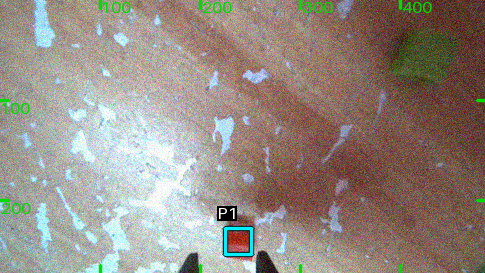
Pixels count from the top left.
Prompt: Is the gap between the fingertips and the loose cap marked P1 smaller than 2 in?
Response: Yes

